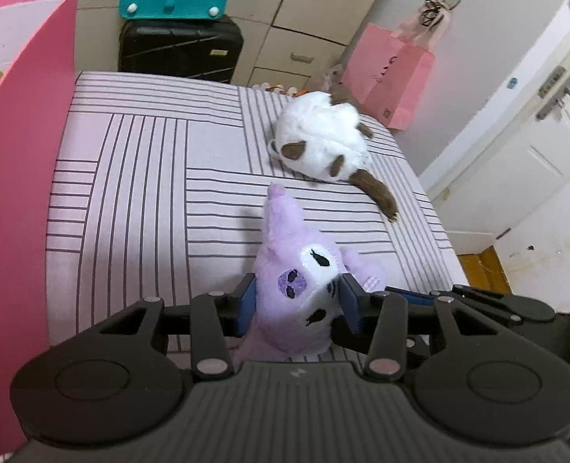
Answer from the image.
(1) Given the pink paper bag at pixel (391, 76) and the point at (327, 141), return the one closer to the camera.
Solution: point at (327, 141)
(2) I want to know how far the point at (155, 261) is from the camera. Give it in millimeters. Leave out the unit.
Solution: 172
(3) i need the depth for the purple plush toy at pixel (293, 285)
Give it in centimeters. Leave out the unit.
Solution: 14.9
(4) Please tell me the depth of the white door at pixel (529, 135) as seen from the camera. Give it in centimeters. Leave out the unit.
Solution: 61.9
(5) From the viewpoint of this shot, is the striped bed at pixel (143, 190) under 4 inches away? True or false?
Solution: false
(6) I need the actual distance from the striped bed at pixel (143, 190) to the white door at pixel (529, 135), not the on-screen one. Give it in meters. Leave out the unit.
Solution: 0.968
